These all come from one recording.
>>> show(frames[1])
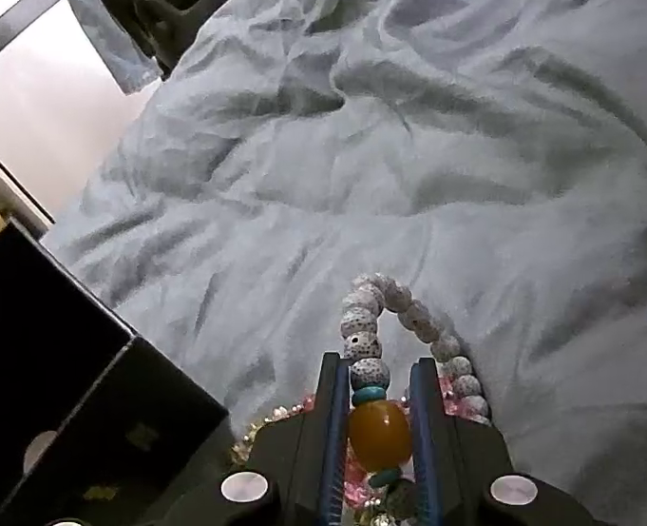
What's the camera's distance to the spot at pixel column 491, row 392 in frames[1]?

Roughly 5.9 in.

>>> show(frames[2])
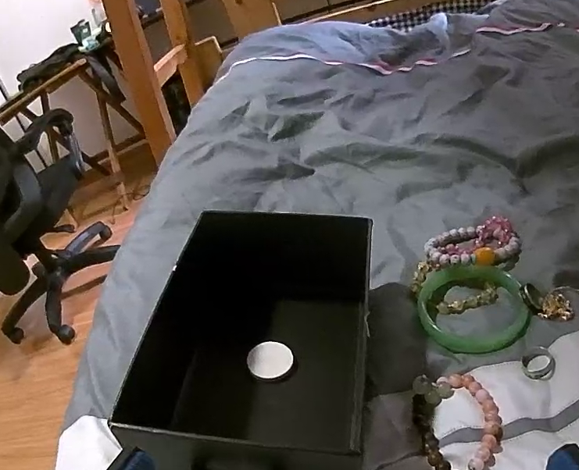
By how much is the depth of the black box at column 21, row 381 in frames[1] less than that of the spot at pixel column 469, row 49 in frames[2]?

13.3 in.

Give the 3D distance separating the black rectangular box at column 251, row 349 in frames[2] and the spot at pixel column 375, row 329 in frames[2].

Roughly 3.3 in.

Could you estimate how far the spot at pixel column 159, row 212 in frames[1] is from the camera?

Roughly 12.8 in.

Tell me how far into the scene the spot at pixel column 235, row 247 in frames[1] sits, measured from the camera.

Roughly 11.2 in.

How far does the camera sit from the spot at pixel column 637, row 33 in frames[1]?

Roughly 7.6 in.

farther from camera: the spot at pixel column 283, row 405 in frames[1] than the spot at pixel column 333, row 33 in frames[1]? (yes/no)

No.

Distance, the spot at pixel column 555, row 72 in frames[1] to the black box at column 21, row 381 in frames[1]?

Roughly 11.0 in.

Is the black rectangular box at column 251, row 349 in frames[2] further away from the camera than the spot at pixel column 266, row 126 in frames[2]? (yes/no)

No.

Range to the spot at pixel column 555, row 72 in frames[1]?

Roughly 7.9 in.

